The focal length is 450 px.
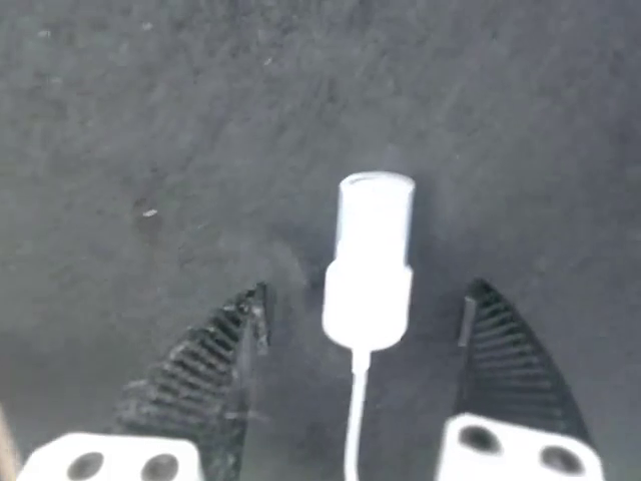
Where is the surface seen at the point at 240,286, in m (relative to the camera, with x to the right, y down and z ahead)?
(-0.022, 0.015, 0.138)

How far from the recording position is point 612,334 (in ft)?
0.478

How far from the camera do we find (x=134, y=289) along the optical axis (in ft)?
0.453

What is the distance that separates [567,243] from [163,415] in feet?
0.375

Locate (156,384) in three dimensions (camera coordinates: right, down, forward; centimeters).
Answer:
(-3.1, 3.0, 9.1)

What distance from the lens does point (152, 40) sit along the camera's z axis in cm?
10.7

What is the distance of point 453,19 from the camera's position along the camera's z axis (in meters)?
0.104

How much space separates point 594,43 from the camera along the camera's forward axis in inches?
4.15

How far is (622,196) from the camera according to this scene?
4.85 inches

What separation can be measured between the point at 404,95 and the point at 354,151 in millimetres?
18

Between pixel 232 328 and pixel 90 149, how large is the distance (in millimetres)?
60

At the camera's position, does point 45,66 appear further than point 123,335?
No

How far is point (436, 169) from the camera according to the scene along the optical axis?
120mm

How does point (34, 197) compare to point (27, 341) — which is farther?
point (27, 341)

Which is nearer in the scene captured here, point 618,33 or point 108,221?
point 618,33

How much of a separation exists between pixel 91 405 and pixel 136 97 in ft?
0.362

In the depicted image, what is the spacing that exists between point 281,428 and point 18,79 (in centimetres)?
13.5

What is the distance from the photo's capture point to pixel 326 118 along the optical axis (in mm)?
114

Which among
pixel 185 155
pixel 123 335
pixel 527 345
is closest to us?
pixel 527 345

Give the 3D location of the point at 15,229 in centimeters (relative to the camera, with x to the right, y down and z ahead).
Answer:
(-8.4, -0.2, 12.9)

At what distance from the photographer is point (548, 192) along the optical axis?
12.3 centimetres

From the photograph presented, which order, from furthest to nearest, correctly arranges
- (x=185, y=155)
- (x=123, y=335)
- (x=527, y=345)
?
(x=123, y=335), (x=185, y=155), (x=527, y=345)

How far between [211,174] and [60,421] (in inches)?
4.43
